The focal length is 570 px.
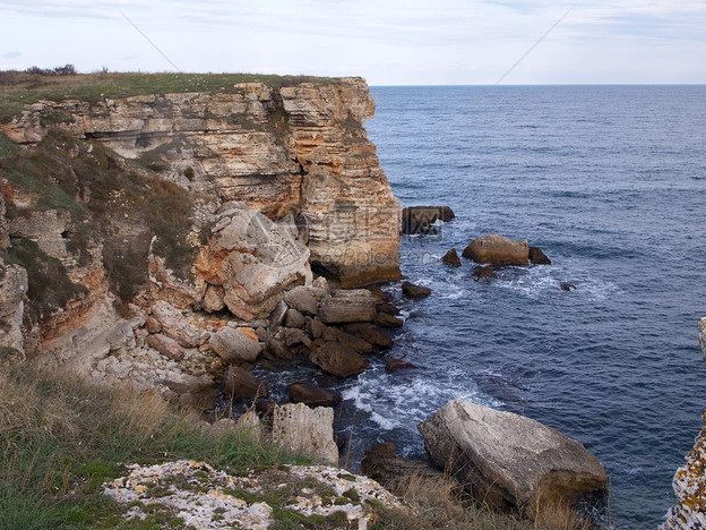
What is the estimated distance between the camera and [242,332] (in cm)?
2471

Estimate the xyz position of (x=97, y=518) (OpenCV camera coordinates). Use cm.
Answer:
(-293, 290, 662)

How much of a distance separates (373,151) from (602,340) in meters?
16.2

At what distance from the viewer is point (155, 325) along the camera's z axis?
78.3 ft

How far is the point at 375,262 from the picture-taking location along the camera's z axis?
3265 centimetres

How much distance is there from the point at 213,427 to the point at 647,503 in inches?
487

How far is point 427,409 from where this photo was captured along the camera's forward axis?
20.8 m

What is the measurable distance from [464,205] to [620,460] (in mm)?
34794

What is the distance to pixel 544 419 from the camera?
19.9m

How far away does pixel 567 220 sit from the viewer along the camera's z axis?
45527mm

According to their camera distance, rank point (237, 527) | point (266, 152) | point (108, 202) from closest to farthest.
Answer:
1. point (237, 527)
2. point (108, 202)
3. point (266, 152)

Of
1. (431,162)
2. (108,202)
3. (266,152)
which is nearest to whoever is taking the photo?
(108,202)

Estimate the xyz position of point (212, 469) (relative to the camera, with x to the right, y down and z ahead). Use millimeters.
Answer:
(-2037, 2940, 8315)

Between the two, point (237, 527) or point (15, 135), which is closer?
point (237, 527)

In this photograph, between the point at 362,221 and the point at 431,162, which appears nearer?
the point at 362,221

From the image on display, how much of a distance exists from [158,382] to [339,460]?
7605mm

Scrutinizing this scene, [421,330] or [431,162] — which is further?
[431,162]

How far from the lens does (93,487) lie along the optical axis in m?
7.22

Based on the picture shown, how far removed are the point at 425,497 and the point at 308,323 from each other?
16549mm

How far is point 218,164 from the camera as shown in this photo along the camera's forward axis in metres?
30.1

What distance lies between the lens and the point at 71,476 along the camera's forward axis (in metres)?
7.37

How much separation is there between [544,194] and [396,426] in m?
40.5

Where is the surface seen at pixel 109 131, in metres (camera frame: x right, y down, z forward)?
(-12.19, -6.66, 27.82)
